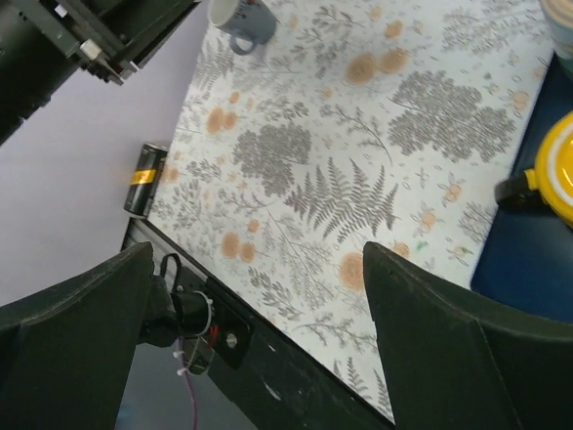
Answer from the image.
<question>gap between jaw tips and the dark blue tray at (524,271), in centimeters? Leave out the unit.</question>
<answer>27.3</answer>
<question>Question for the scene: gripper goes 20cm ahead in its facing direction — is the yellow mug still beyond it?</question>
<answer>No</answer>
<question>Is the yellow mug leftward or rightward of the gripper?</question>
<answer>right</answer>
